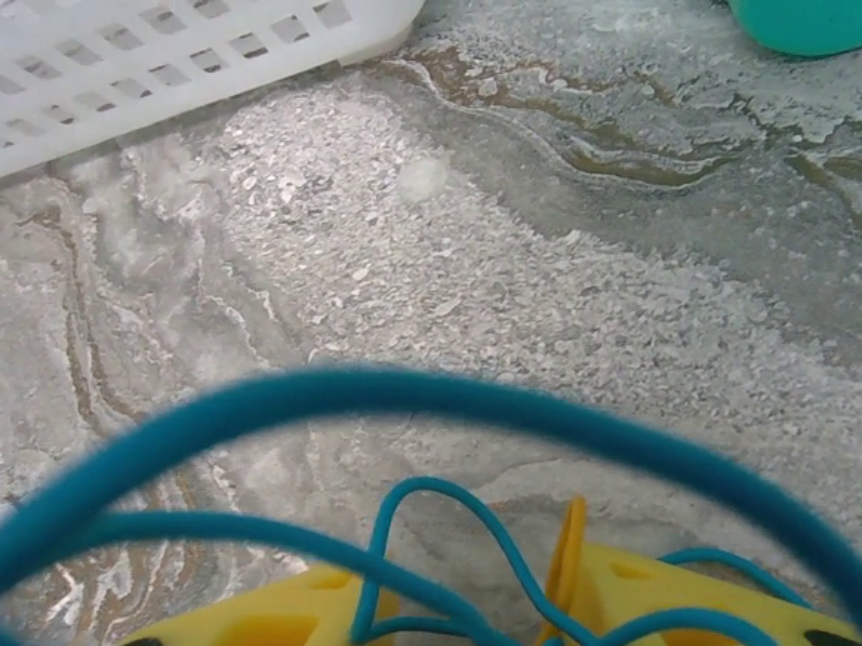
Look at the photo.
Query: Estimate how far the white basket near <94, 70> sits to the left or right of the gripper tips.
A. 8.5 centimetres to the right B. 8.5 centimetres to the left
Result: B.
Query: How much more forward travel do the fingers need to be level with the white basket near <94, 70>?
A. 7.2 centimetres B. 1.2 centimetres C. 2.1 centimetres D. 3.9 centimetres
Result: A.
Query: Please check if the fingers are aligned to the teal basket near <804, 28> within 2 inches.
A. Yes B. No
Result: B.
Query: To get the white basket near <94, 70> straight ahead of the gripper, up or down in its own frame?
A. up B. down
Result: A.
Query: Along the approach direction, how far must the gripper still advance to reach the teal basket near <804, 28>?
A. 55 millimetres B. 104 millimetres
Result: A.
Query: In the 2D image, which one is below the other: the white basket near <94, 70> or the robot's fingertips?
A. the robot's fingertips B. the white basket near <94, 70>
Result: A.
